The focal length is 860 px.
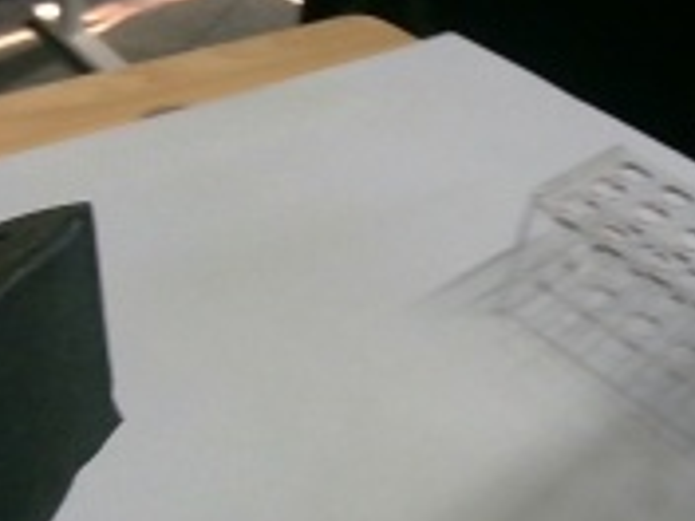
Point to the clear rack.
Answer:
[657, 278]

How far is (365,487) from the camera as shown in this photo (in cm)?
33.5

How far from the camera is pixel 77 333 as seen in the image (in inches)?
3.51

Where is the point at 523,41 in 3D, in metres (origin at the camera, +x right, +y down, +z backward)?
(0.287, -0.356, -1.357)

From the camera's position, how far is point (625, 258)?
14.01 inches

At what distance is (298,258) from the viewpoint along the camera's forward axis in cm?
43.9

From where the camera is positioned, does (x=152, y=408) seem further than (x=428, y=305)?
No

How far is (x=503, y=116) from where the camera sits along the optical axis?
0.59 meters

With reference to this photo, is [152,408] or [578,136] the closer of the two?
[152,408]

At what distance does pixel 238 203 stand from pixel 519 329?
6.49 inches

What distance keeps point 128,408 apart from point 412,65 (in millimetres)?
372

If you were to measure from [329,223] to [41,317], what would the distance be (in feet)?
1.26

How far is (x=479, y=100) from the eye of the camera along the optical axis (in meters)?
0.60

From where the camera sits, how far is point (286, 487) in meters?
0.33

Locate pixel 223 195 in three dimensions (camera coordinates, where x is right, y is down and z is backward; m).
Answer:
(-0.066, -0.036, -0.474)

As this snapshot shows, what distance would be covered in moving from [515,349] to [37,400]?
0.34 metres

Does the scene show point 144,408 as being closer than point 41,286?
No

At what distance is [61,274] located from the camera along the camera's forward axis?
8.6 cm
